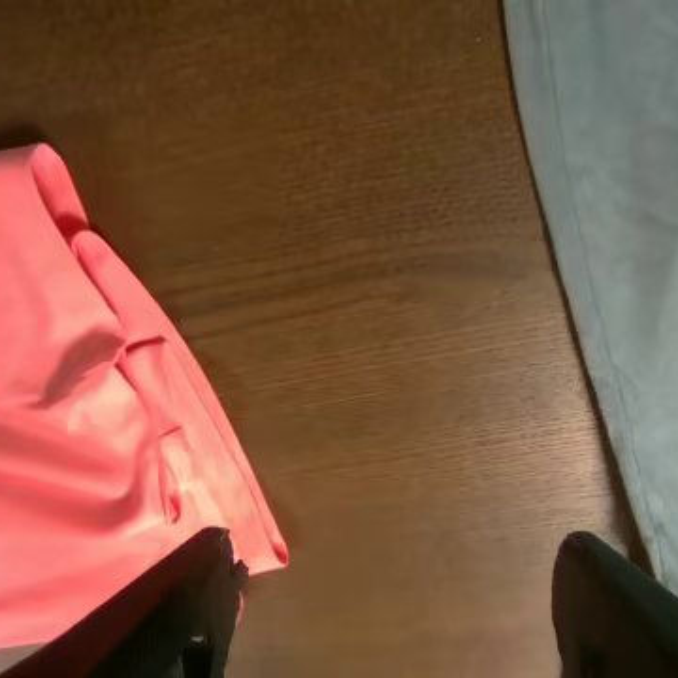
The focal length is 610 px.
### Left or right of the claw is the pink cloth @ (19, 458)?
Left

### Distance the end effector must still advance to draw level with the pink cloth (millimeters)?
126 mm

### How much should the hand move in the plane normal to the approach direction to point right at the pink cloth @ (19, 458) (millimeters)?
149 mm to the left, 72 mm down

